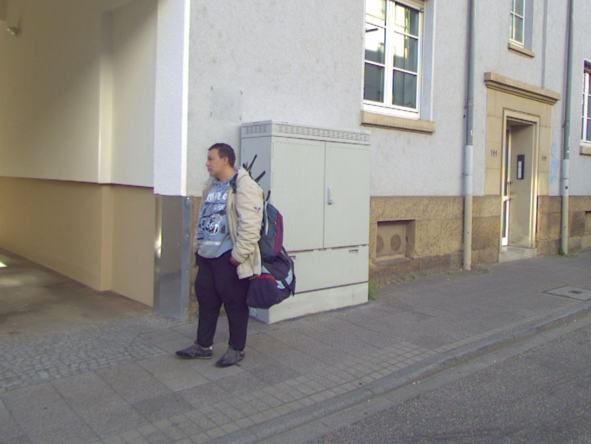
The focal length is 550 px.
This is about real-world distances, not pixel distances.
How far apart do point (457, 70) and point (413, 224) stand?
7.69 feet

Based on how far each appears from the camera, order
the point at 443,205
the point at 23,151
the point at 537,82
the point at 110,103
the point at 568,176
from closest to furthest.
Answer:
the point at 110,103
the point at 443,205
the point at 23,151
the point at 537,82
the point at 568,176

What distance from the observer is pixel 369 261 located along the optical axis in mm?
6053

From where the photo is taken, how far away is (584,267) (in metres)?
8.74

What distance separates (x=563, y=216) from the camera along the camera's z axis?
10570 millimetres

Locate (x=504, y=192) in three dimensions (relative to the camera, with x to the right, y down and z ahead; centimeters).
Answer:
(352, -47, 906)

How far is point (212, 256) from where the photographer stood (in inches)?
161

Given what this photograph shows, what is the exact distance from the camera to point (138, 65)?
18.8 feet

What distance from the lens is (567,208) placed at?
10.5 m

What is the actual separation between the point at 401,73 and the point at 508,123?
307 cm

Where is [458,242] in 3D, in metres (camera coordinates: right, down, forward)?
(2.45, 0.30, 8.18)

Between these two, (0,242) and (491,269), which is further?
(0,242)

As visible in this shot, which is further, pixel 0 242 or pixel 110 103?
pixel 0 242

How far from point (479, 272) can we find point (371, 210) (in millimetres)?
2110

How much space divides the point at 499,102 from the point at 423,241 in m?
2.92

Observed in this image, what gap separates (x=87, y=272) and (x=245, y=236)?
364 centimetres

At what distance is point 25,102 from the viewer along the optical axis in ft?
27.3

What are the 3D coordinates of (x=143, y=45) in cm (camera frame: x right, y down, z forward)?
(-156, -175, 563)

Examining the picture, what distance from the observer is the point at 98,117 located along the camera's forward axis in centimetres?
624

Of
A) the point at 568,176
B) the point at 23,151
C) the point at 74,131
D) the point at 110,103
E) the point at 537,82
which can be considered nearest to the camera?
the point at 110,103

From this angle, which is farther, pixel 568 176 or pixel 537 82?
pixel 568 176

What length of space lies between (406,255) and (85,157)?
14.0ft

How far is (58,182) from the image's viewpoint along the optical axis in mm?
7505
